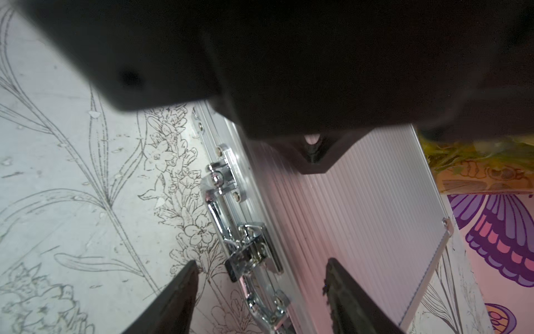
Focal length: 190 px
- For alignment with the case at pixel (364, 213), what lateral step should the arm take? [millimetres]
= right 78
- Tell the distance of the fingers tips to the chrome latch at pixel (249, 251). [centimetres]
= 2.3
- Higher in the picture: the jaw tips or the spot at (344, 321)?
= the jaw tips
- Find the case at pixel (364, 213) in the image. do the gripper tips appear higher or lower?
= lower
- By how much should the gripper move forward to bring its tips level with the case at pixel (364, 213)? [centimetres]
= 5.2
